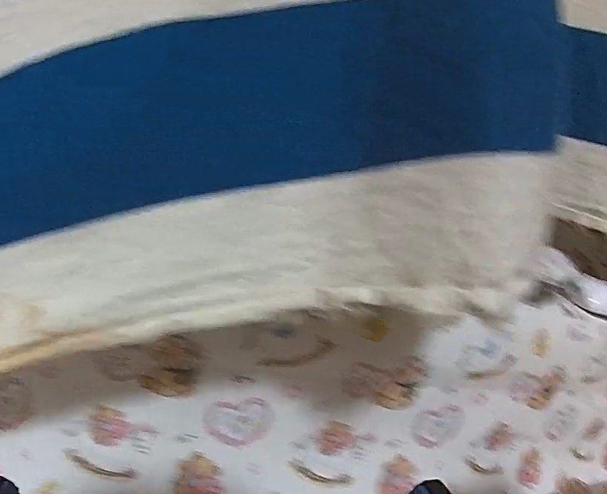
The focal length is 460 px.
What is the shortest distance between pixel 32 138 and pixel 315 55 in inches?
3.88

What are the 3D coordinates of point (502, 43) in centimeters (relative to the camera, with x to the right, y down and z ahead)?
(6.4, -6.6, 12.6)

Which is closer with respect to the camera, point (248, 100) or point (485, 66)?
point (485, 66)

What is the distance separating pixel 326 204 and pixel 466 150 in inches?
1.98

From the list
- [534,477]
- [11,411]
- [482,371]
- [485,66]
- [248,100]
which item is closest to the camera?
[485,66]

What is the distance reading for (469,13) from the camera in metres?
0.126

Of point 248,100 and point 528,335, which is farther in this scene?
point 528,335

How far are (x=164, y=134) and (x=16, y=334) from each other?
85 mm

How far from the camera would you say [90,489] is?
204 millimetres

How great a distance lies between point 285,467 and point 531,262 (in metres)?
0.184

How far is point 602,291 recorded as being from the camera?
299mm

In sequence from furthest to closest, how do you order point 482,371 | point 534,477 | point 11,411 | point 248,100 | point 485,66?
point 534,477 > point 482,371 > point 11,411 > point 248,100 > point 485,66

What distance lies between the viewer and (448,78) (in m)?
0.132

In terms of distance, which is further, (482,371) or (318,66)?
(482,371)

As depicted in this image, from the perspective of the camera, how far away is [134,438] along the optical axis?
217mm

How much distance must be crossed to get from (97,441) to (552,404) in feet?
1.039

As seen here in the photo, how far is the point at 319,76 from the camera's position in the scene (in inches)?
5.87

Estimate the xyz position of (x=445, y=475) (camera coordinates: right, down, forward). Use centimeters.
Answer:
(10.5, 14.9, 27.9)

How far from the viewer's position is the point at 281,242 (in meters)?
0.156

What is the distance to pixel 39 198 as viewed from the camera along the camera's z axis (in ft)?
0.443

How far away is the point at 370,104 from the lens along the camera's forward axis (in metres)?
0.146

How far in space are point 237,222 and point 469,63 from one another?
9.3cm

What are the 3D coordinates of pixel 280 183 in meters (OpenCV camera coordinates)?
(-0.007, -0.022, 0.154)
